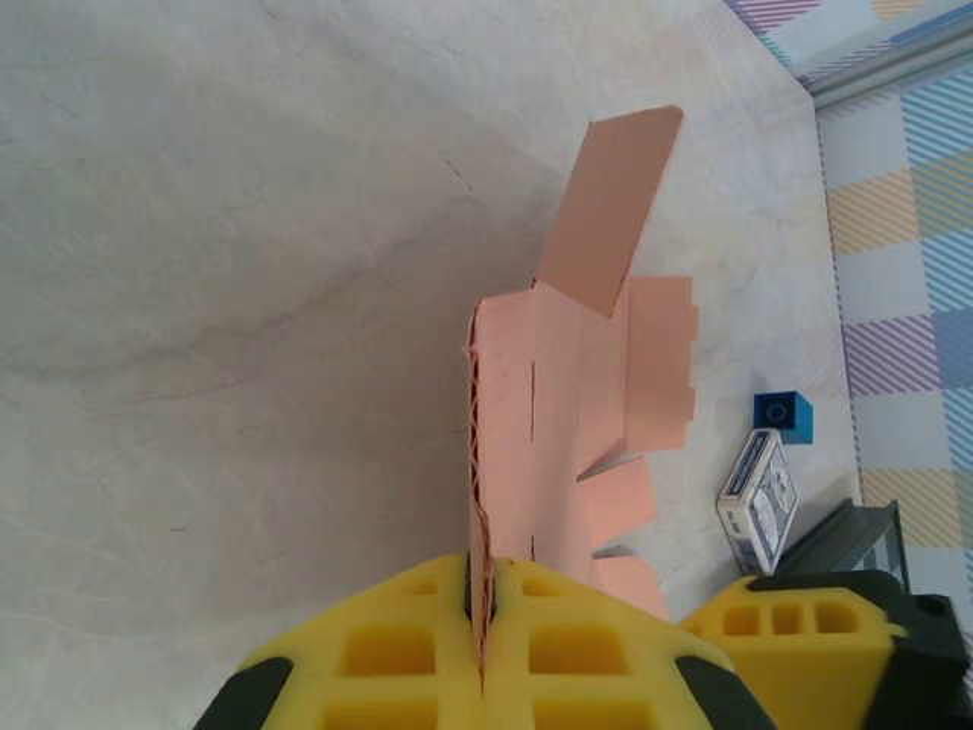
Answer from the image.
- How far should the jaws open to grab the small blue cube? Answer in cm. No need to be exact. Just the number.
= 4
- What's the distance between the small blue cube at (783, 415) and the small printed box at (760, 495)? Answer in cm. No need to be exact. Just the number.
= 7
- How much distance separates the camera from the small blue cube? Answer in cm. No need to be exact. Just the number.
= 45
